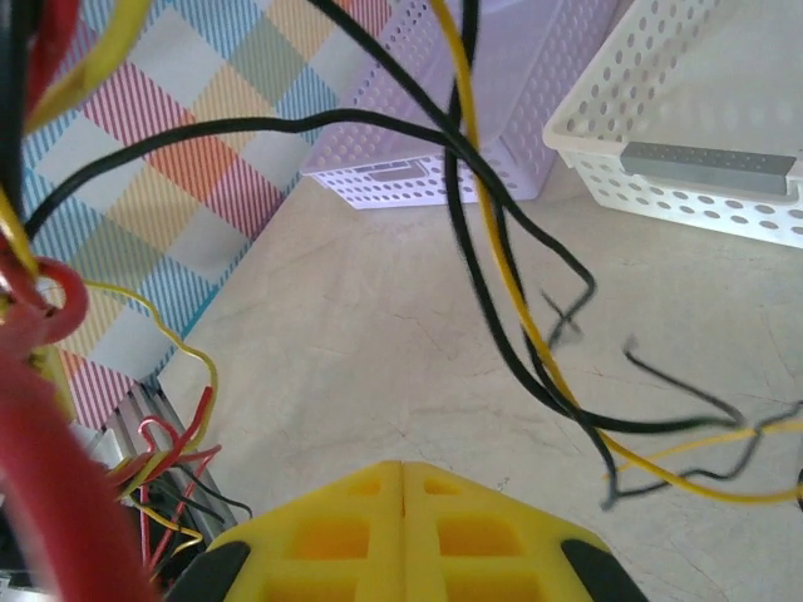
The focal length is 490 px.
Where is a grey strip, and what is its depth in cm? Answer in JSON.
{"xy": [750, 172], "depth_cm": 22.0}
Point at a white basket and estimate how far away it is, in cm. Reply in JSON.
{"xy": [679, 126], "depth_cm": 35.4}
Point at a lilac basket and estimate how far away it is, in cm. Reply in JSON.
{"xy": [378, 172], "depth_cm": 45.6}
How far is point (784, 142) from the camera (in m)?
0.302
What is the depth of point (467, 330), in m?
0.383
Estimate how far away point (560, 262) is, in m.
0.362
